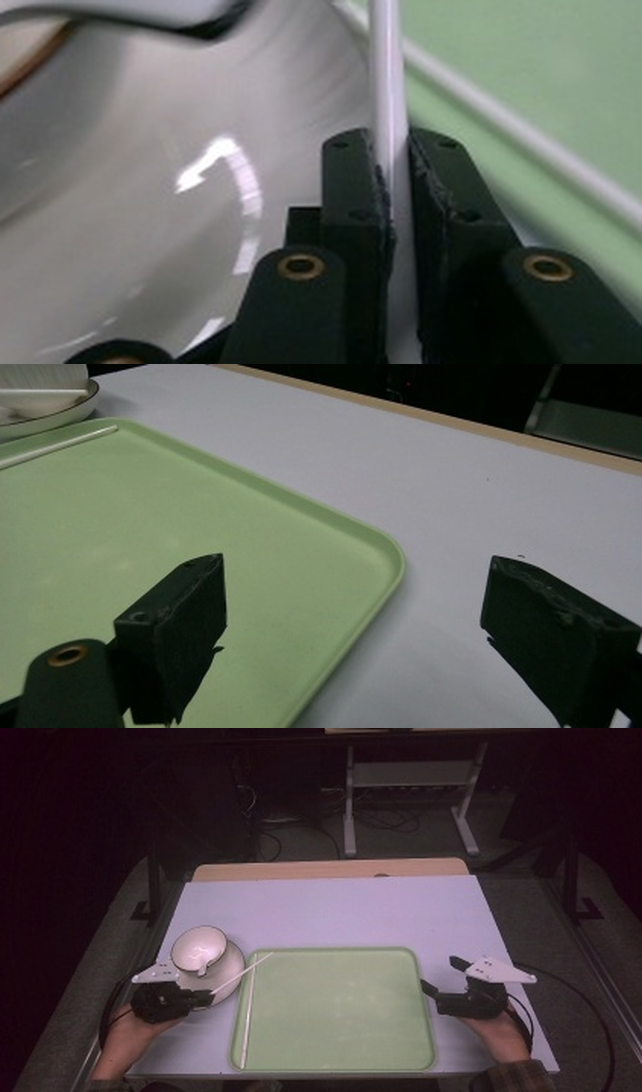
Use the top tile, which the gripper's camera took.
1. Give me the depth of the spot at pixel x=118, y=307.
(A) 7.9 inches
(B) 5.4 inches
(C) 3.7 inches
(B) 5.4 inches
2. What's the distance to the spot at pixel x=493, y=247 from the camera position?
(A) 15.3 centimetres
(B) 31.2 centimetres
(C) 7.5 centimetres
(C) 7.5 centimetres
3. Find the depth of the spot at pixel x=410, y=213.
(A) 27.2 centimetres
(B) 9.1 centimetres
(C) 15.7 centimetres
(B) 9.1 centimetres
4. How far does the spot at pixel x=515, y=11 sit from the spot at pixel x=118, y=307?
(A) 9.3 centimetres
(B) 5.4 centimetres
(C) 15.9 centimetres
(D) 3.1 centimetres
(C) 15.9 centimetres
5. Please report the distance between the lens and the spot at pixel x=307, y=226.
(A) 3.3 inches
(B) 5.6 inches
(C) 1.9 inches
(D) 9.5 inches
(A) 3.3 inches
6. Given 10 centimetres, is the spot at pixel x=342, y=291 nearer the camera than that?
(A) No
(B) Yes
(B) Yes
